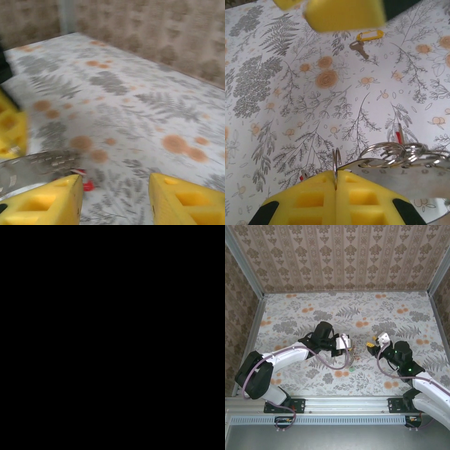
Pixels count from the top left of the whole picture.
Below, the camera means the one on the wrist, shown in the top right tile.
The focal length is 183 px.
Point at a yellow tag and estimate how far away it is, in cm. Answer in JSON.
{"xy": [369, 35], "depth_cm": 33.6}
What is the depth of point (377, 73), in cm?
28.8
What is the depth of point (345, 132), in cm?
25.2
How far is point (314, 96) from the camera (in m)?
0.30
